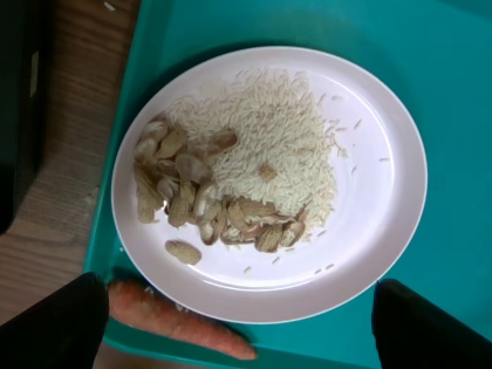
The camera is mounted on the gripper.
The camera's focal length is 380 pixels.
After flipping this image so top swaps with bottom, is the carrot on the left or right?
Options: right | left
left
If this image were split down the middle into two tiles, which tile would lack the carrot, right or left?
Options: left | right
right
